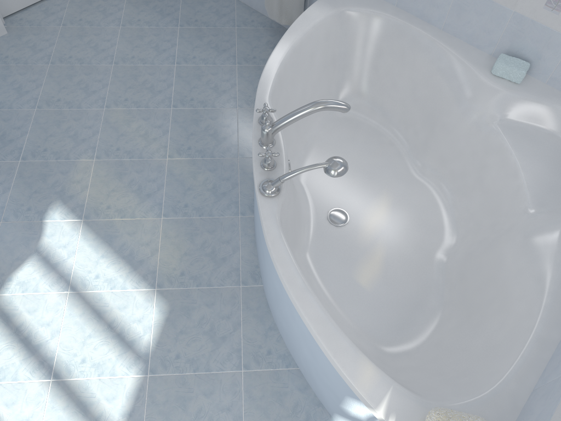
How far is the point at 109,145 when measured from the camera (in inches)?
90.8

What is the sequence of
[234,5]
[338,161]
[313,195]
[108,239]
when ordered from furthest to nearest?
[234,5]
[313,195]
[108,239]
[338,161]

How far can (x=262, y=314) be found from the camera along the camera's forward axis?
1.87 metres

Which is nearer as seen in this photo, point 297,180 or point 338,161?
point 338,161

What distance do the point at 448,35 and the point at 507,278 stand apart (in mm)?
1146

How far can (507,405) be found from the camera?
129 cm

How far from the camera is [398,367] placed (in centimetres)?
170

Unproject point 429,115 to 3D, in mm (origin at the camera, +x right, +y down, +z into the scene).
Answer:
(688, -440, 2247)

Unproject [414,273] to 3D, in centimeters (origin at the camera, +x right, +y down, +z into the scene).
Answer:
(55, 26, 198)

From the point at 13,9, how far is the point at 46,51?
0.42 metres

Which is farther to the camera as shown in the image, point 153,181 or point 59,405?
point 153,181

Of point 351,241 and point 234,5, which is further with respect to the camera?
point 234,5

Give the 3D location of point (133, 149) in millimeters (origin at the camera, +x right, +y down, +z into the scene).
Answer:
(-697, -289, 2301)

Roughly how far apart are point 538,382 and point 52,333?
1609 millimetres

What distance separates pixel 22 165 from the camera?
221cm

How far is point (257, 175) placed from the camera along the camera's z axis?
1.68m

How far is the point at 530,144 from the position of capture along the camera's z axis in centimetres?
196

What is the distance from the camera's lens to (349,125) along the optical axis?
7.97 ft

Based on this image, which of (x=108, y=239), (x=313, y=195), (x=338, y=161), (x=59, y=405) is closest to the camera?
(x=338, y=161)

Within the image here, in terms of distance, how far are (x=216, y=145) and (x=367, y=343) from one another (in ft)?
3.80

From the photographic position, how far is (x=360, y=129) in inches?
95.2

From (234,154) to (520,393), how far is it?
60.2 inches

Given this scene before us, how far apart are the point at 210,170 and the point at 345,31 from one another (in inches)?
36.5
